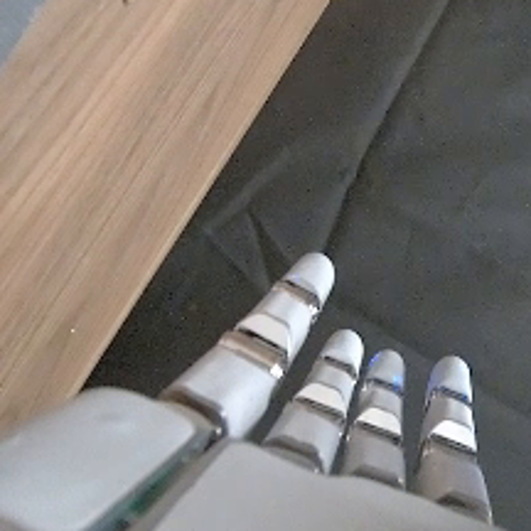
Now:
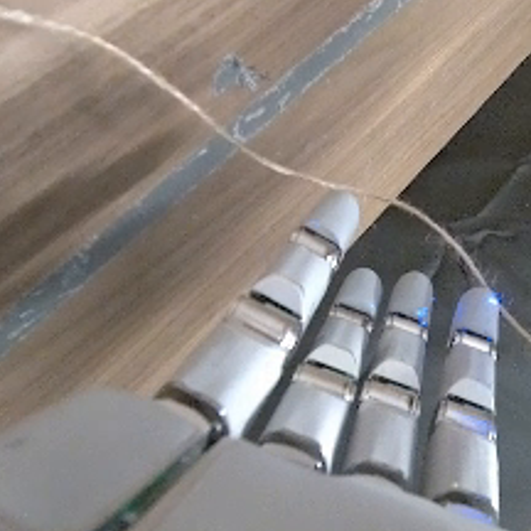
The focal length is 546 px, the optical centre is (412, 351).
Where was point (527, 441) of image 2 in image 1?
out of view
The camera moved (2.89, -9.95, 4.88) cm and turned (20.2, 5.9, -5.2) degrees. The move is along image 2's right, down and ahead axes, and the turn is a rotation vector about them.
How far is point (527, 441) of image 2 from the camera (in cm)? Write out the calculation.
Same point in image 1: out of view, so can't triangulate
Depth by eye ≈ 49.3 cm
